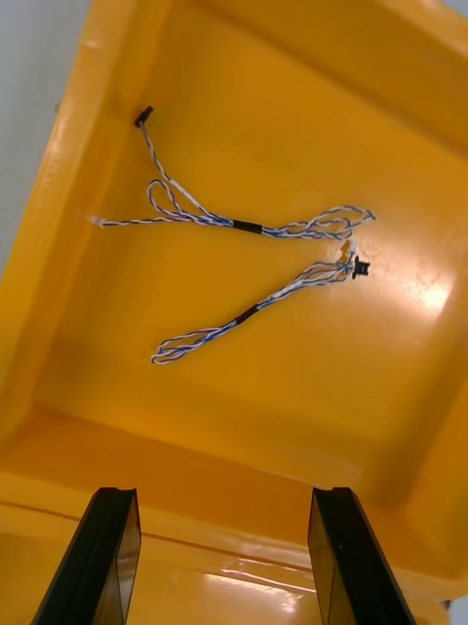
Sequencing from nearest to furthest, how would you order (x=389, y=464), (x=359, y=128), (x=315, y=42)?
(x=315, y=42) → (x=359, y=128) → (x=389, y=464)

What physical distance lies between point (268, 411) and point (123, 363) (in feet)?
0.35

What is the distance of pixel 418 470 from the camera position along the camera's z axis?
312 millimetres

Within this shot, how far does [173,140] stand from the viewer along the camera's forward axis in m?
0.23

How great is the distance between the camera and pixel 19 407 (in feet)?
0.74

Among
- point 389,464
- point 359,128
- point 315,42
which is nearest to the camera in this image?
point 315,42

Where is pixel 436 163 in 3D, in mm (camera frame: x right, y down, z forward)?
(145, -102, 263)

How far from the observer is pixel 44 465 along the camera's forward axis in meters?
0.20

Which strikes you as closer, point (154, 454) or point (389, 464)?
point (154, 454)

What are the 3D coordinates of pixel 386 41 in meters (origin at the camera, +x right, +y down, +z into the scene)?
(0.083, -0.140, 0.197)

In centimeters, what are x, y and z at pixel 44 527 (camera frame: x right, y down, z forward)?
(-9.4, 11.2, 19.7)

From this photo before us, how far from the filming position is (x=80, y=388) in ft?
0.83

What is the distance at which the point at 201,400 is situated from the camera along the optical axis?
26.7cm

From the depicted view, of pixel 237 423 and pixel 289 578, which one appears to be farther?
pixel 237 423

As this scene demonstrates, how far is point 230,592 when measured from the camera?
0.988 ft

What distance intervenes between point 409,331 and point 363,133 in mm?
144

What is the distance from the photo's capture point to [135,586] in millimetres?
285

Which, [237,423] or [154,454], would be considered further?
[237,423]

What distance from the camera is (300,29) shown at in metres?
0.21

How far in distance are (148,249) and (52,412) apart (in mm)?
123

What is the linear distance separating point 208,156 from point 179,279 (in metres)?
0.08

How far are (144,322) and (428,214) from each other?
21.0cm

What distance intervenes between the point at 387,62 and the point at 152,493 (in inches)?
10.84
